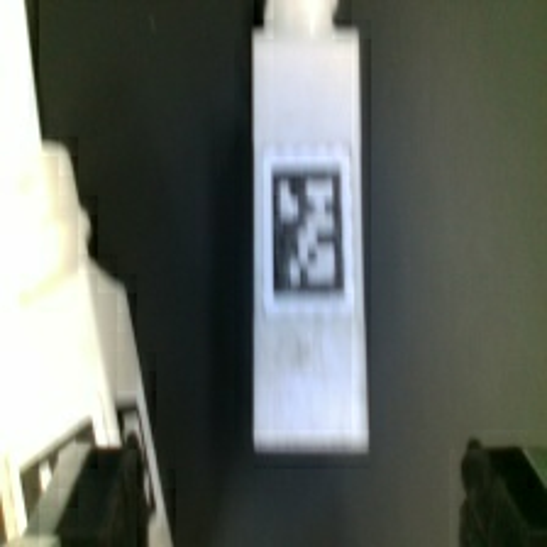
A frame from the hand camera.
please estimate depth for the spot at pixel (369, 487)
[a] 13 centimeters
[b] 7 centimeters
[a]
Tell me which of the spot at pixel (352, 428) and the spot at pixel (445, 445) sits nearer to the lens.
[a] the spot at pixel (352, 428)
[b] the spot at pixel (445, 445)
[a]
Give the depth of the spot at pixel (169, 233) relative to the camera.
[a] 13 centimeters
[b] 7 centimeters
[a]
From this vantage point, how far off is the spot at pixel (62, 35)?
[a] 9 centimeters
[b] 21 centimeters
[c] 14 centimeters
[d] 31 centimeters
[c]
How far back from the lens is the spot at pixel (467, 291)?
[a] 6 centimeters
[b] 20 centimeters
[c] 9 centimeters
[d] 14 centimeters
[d]
